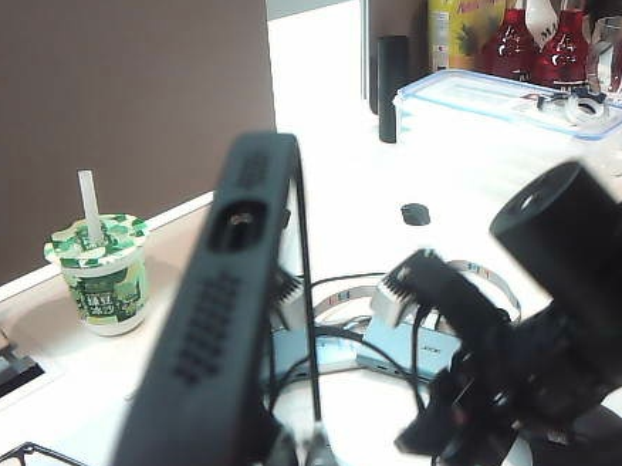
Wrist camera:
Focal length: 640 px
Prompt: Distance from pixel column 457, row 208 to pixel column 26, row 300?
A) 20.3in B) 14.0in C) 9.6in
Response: A) 20.3in

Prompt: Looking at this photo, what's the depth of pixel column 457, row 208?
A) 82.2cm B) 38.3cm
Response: A) 82.2cm

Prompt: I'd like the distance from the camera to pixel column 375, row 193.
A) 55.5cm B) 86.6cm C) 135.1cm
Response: B) 86.6cm

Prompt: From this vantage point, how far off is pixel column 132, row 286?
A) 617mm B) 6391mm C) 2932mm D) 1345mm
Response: A) 617mm

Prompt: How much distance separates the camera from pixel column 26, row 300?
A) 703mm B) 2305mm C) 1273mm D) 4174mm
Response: A) 703mm

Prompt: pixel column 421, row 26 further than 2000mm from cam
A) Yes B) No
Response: B) No

